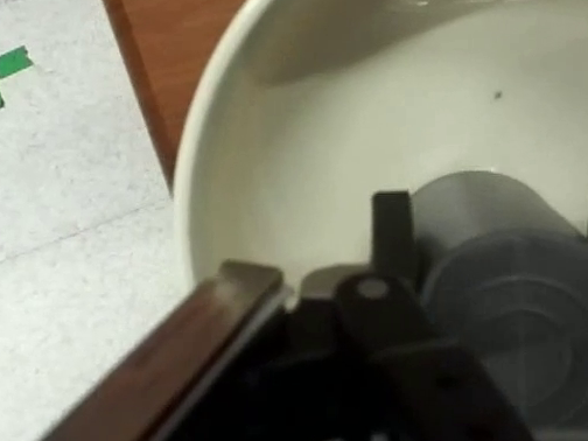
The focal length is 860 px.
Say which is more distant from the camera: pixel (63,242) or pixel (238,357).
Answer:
Pixel (63,242).
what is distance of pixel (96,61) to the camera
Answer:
0.945 metres.
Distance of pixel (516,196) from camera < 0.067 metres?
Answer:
No.
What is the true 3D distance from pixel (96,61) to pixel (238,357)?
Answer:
0.884 metres.
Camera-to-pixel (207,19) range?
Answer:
0.202 metres.
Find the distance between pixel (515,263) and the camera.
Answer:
0.135 metres.
